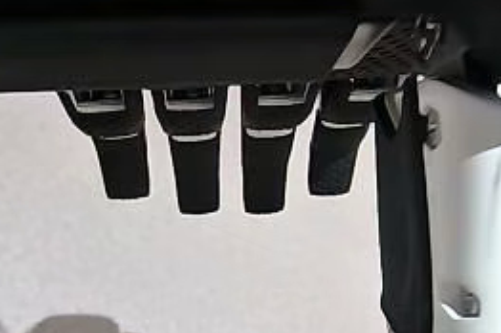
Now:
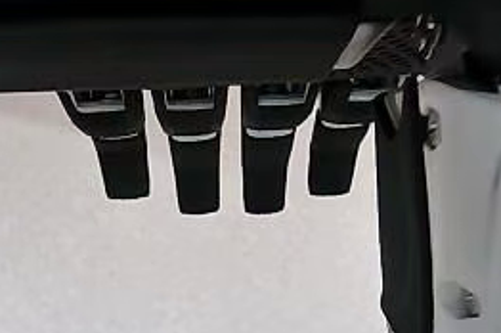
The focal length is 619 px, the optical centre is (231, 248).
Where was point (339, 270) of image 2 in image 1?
[199, 238]
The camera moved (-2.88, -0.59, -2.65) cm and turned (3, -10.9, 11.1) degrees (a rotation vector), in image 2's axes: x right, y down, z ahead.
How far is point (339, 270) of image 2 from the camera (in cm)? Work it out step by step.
Same point in image 1: (199, 238)
Lens distortion: small
Without the rotation = (199, 238) rotated by (-3, 10.9, -11.1) degrees = (318, 265)
Shift in x = 318 - 339 = -21 px
Pixels from centre = 318 - 231 = 87 px
Depth = (focal length * move right - pixels from centre * move ahead) / shift = (619 * (-2.88) - 87 * (-2.65)) / (-21) = (-1782.72 - (-230.55)) / (-21) = -1552.17 / (-21) = 73.9 cm
